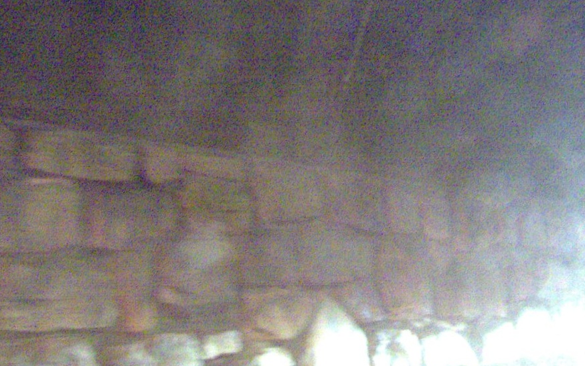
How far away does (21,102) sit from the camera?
917 cm

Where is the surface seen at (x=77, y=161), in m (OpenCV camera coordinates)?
(-1.88, -0.18, 5.77)

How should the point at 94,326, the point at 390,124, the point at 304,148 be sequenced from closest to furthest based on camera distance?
the point at 94,326 < the point at 304,148 < the point at 390,124

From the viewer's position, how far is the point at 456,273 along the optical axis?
942 cm

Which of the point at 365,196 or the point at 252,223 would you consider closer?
the point at 252,223

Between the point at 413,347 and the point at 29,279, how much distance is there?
5.02 meters

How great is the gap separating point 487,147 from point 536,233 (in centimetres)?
657

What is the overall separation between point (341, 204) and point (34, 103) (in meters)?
4.56

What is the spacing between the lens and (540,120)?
21795mm

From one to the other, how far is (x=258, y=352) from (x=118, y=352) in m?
1.63

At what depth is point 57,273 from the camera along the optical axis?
541 centimetres

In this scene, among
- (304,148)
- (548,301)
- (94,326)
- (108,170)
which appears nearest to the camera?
(94,326)

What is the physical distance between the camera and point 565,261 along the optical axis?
11.6 m

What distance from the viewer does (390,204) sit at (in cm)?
870

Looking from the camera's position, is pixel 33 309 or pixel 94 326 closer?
pixel 33 309

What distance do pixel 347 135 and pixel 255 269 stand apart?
8771 millimetres

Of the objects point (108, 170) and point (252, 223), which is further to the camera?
point (252, 223)

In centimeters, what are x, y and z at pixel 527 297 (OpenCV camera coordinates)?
(375, 177, 1072)

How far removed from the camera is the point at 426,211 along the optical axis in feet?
30.4

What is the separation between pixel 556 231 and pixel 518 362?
9.56ft

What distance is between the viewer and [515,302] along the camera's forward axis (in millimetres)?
10463

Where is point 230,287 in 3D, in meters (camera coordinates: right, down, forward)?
(-0.63, 1.01, 6.60)

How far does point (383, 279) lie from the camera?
327 inches
